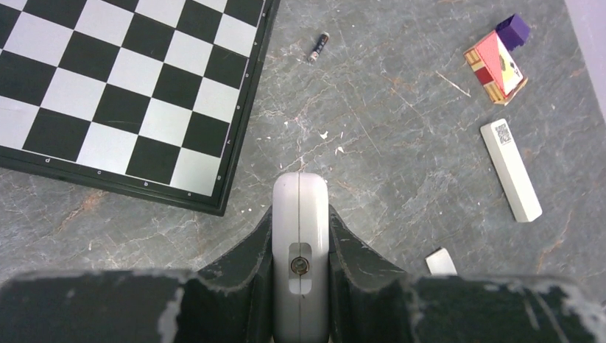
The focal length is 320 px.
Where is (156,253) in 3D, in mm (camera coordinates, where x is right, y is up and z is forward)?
(-128, -72, 279)

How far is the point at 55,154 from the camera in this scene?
0.805 feet

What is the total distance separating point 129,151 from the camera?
0.868ft

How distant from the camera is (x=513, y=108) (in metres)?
0.499

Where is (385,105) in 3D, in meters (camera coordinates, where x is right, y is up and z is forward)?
(0.104, 0.083, 0.400)

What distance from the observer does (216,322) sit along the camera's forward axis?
32 mm

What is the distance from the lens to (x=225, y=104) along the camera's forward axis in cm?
30.2

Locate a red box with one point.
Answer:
[495, 66]

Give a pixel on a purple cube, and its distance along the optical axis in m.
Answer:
(512, 29), 0.481 m

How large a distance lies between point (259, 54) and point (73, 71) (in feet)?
0.528

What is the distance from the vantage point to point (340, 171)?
36.1 cm

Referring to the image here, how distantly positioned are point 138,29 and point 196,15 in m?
0.055

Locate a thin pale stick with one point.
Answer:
[452, 83]

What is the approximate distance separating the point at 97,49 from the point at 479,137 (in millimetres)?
472

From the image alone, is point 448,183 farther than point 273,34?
Yes

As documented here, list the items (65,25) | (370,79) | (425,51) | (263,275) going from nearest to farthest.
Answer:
(263,275)
(65,25)
(370,79)
(425,51)

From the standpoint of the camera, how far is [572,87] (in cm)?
57.4

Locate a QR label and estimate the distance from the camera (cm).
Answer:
(503, 133), 44.6 cm

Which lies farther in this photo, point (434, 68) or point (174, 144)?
point (434, 68)

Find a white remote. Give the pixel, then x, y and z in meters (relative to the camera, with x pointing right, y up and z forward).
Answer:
(301, 206), at (0.000, -0.010, 0.090)

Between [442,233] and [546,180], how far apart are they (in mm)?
242

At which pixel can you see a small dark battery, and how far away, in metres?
(318, 46), 0.366 metres

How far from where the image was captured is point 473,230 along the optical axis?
423 mm
